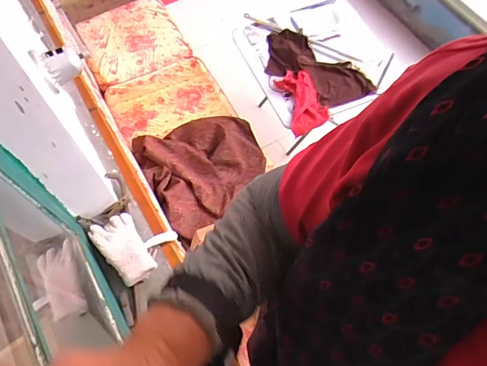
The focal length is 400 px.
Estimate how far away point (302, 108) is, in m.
1.61
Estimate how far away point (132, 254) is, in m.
0.83
